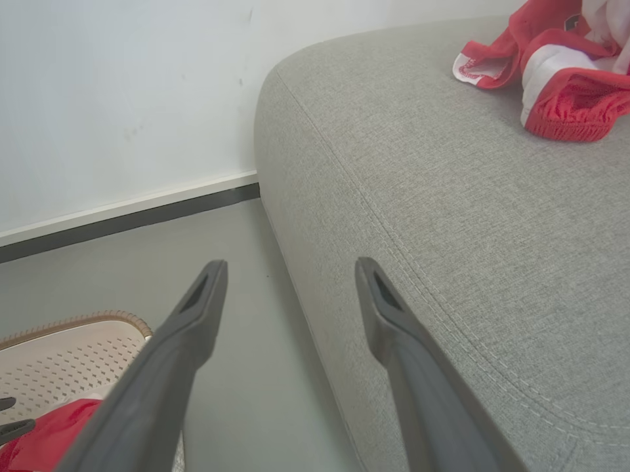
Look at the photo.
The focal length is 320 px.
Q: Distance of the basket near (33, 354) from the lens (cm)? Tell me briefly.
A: From where the picture was taken, the basket near (33, 354) is about 36.4 centimetres away.
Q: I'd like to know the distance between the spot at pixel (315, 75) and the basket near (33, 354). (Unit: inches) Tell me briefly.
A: The Euclidean distance from the spot at pixel (315, 75) to the basket near (33, 354) measures 18.3 inches.
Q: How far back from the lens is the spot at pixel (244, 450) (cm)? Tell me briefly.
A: The depth of the spot at pixel (244, 450) is 39.9 centimetres.
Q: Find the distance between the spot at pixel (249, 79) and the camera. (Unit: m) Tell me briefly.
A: Along the camera's viewing axis, the spot at pixel (249, 79) is 0.527 metres out.
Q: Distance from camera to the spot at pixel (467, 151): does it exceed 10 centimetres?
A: Yes
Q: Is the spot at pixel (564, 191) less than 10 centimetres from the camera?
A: No
